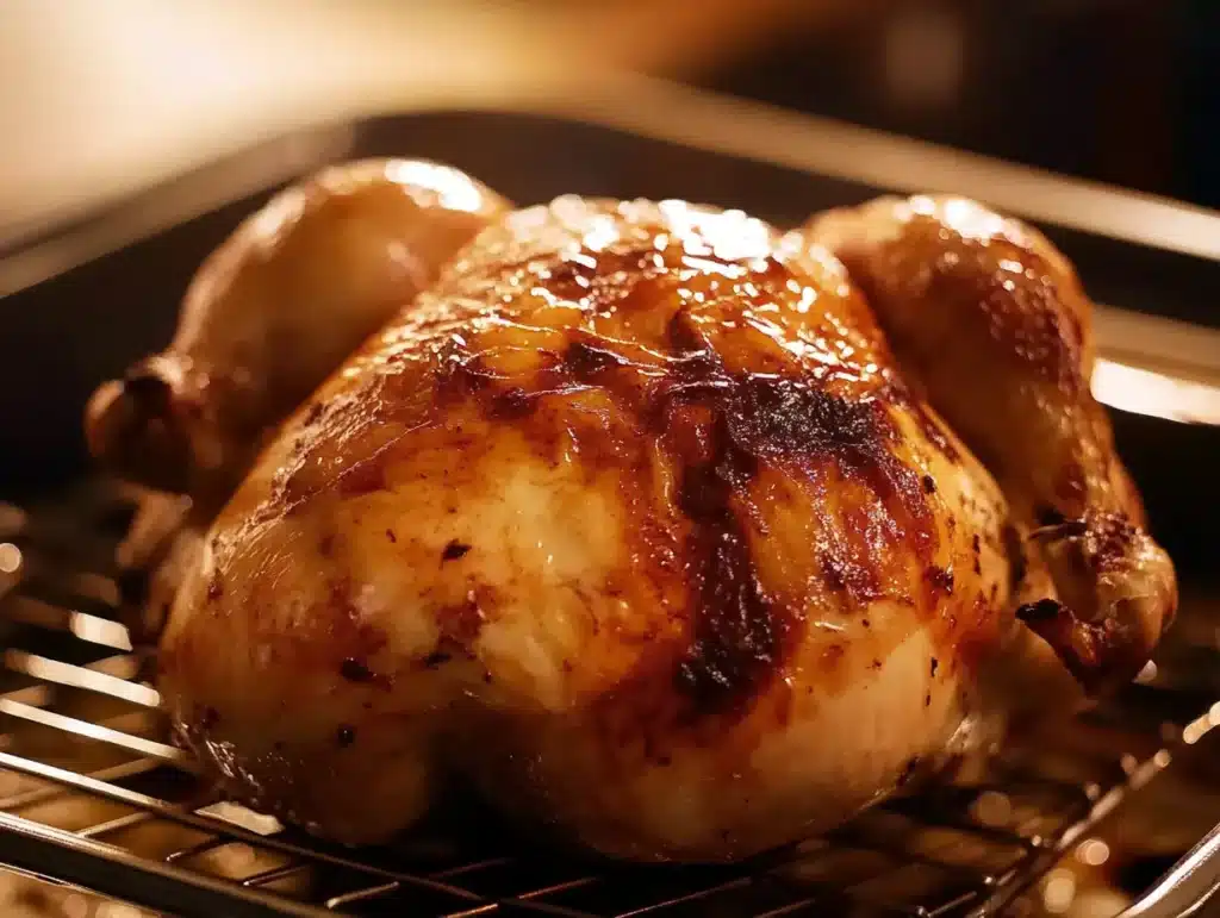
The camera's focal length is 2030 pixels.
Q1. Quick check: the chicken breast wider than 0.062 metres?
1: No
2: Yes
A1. 2

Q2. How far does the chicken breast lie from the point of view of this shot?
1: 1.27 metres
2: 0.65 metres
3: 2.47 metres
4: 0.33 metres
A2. 4

